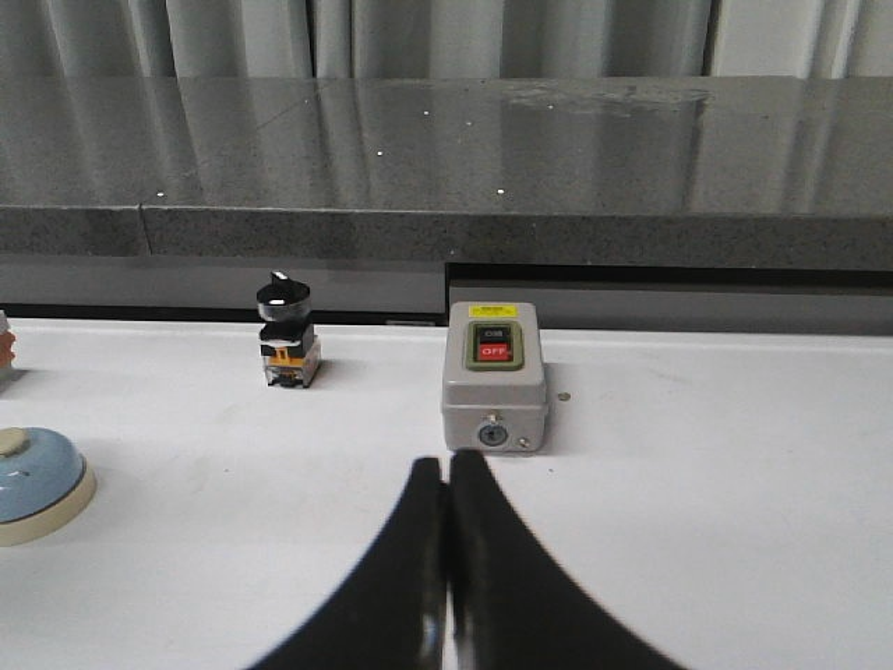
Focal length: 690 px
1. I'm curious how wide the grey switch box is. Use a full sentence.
The breadth of the grey switch box is about 57 mm.
